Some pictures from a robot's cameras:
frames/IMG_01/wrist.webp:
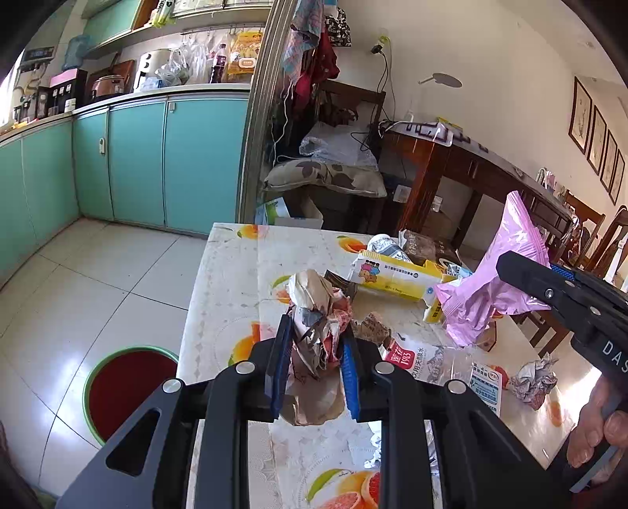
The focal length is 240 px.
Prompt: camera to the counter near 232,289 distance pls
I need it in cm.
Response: 28.7

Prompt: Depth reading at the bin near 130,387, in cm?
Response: 35.9

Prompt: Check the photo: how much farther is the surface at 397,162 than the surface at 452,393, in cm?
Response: 133.2

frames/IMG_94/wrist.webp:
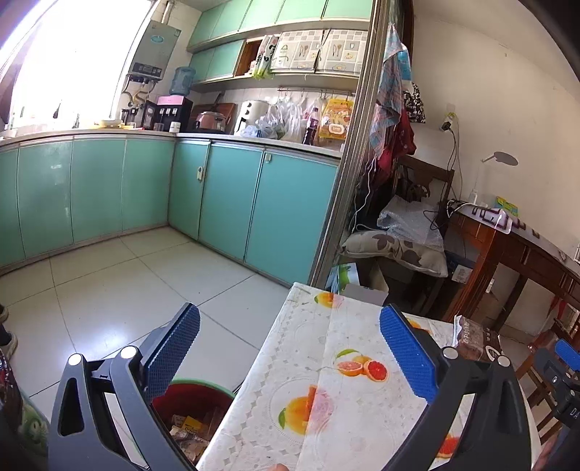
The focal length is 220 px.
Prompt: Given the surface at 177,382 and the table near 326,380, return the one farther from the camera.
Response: surface at 177,382

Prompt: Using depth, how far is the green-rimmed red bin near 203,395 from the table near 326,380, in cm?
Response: 31.6

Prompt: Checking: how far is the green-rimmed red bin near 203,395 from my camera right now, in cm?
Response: 37.9

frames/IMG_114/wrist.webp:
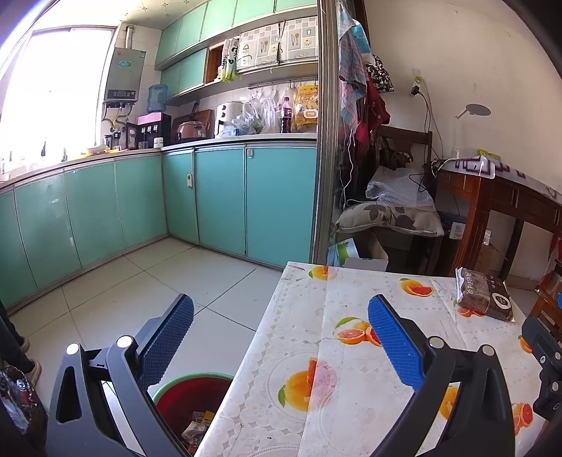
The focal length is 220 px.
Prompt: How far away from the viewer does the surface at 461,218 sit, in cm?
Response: 98.3

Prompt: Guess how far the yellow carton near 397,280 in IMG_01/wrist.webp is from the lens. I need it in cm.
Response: 28.9

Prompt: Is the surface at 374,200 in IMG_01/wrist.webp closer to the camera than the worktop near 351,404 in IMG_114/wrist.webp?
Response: no

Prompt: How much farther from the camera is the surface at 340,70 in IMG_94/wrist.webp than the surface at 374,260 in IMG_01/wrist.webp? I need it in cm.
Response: 70.3

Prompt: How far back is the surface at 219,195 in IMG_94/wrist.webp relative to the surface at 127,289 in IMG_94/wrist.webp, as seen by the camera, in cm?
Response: 37.1

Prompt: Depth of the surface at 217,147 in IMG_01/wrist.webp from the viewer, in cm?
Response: 88.7

